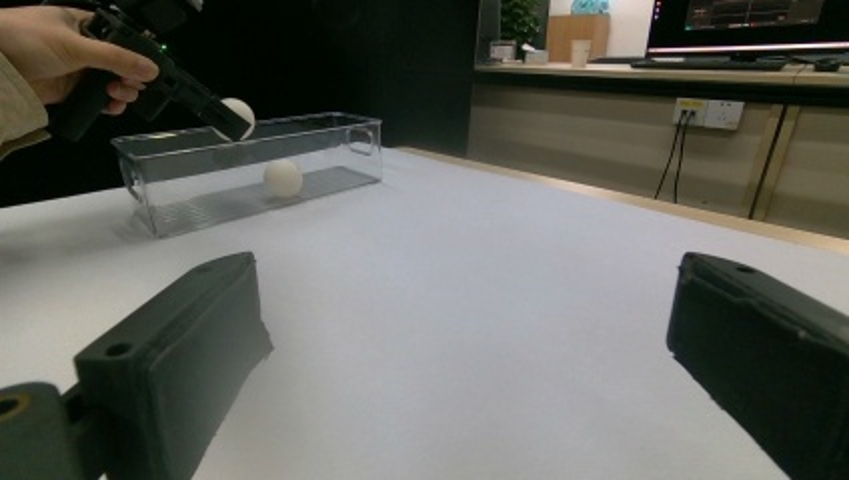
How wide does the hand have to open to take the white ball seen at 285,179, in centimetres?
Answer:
3.6 centimetres
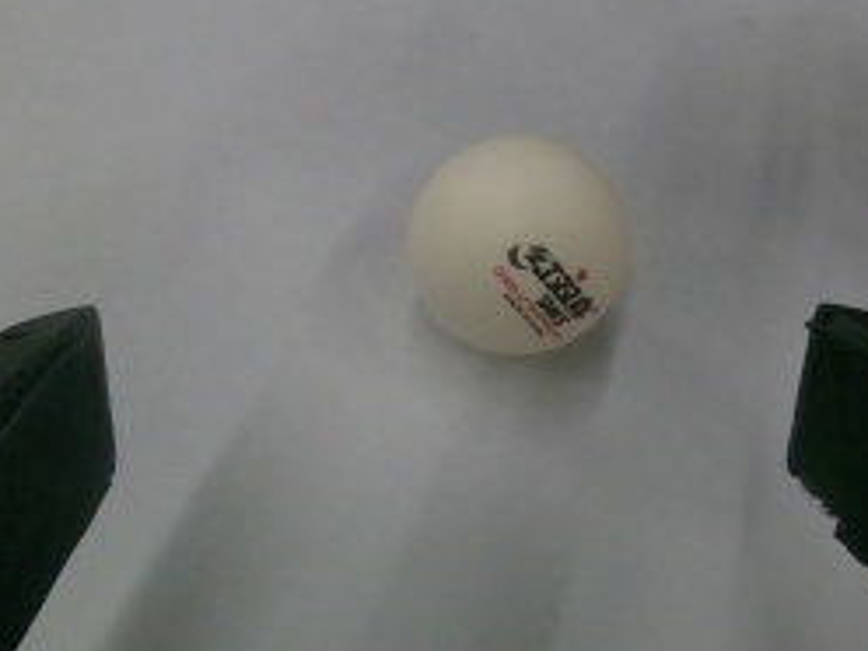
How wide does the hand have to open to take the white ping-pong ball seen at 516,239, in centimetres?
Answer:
3.7 centimetres
